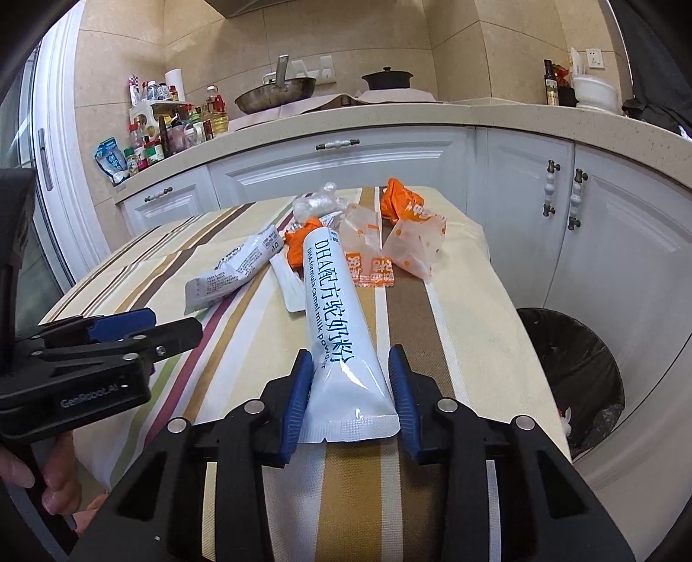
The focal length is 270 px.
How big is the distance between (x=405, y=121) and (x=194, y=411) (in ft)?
2.508

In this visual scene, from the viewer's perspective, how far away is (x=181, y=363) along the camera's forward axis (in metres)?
0.157

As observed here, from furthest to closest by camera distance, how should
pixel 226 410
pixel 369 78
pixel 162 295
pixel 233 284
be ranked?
pixel 369 78 > pixel 162 295 > pixel 233 284 > pixel 226 410

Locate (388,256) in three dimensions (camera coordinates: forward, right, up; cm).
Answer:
(20.2, 3.0, 2.6)

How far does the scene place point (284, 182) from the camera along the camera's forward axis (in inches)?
27.93

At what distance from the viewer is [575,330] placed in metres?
0.341

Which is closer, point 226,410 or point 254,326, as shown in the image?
point 226,410

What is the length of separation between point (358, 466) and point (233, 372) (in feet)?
0.313

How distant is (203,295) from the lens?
0.625 feet

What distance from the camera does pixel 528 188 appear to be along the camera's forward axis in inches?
19.06

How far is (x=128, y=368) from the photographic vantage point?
0.225 ft

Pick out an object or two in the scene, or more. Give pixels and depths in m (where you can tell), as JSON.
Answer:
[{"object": "long white milk powder pouch", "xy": [333, 302], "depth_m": 0.133}, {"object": "black-lined trash bin", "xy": [575, 367]}]

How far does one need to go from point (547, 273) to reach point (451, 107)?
1.704 feet

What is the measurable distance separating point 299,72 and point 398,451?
51.89 inches

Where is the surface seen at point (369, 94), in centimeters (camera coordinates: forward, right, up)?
(72.9, 6.8, 67.5)

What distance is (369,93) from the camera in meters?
0.735

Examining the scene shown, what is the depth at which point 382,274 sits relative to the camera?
203mm

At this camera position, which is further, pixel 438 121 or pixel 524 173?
pixel 438 121
